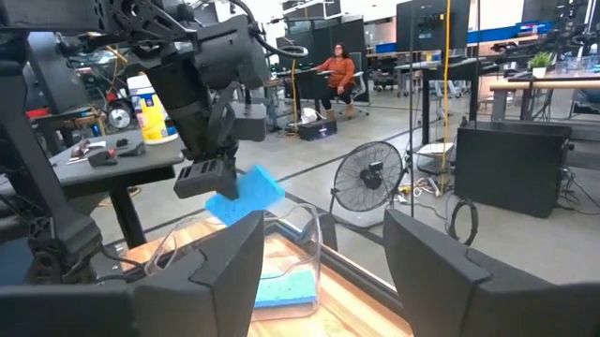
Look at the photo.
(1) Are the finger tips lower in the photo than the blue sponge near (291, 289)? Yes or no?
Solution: no
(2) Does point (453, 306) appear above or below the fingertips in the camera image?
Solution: below
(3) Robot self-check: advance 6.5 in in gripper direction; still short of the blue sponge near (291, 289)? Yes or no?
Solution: yes
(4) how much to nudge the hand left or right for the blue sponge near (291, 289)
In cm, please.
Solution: left 2.1 cm
